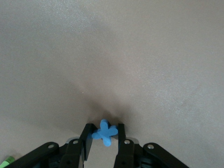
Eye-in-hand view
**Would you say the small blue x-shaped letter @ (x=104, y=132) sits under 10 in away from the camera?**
Yes

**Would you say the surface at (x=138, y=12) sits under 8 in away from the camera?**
Yes

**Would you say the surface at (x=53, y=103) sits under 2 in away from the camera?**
No

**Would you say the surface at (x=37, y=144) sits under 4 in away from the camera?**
No

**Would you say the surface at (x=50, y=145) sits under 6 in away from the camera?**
Yes

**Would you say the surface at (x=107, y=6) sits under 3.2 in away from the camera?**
No

